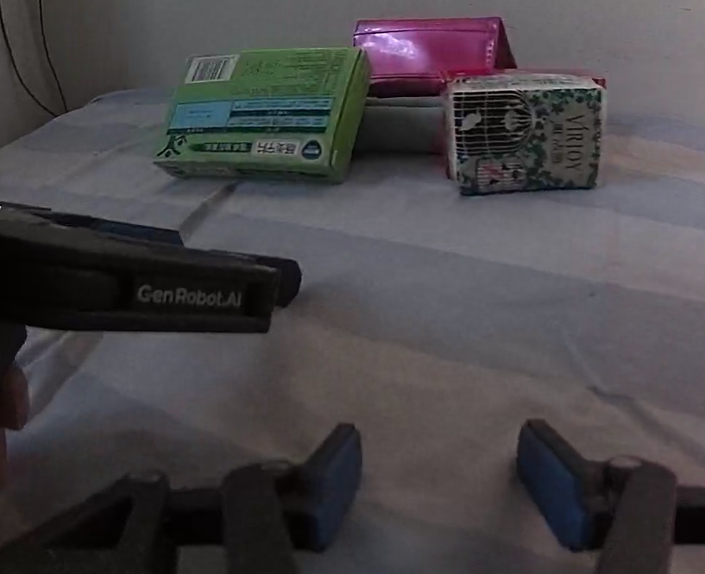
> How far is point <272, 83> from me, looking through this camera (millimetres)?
331 millimetres.
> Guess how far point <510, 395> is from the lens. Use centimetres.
17.9 centimetres.
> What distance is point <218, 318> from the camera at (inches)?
6.1 inches.
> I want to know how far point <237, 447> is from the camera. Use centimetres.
17.8 centimetres.
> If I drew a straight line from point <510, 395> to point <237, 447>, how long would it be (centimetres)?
8.8 centimetres.
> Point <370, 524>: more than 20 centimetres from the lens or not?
Nope.
